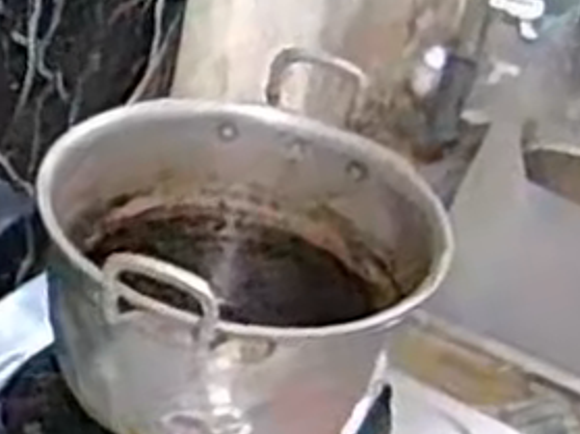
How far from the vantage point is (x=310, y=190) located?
890 mm

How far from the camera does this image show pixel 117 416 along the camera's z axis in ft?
2.536

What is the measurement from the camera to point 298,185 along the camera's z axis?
0.893m

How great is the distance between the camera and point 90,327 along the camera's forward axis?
771 mm

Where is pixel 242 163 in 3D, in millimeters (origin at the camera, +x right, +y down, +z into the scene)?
(-31, -35, 909)

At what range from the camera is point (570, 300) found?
1.183 metres

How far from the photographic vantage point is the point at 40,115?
0.953 meters

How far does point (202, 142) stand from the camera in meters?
0.913

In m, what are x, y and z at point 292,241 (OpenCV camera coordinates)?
(0.001, 0.016, 0.909)

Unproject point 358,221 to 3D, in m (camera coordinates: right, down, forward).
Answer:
(0.041, 0.003, 0.876)

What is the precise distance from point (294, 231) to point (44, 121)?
0.194 meters

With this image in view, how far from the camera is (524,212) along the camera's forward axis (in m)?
1.199

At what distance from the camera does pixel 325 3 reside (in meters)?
1.122
